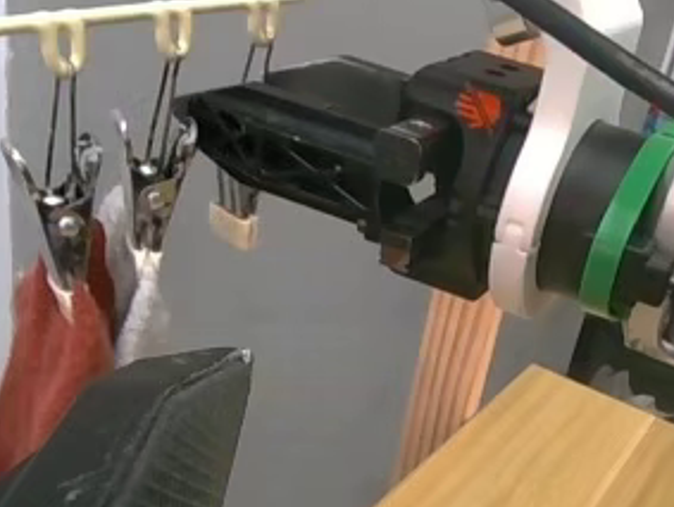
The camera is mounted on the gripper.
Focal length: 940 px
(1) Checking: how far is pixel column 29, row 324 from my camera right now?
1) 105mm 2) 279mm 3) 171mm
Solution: 2
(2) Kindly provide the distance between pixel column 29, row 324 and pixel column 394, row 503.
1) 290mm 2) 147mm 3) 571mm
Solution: 1
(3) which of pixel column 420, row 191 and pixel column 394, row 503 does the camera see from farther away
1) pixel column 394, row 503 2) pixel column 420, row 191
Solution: 1
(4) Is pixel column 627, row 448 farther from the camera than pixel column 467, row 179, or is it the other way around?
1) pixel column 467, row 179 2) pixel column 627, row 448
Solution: 2
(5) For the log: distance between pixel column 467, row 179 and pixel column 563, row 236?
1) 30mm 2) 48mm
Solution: 1
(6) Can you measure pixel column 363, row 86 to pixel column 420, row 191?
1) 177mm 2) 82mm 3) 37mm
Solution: 3
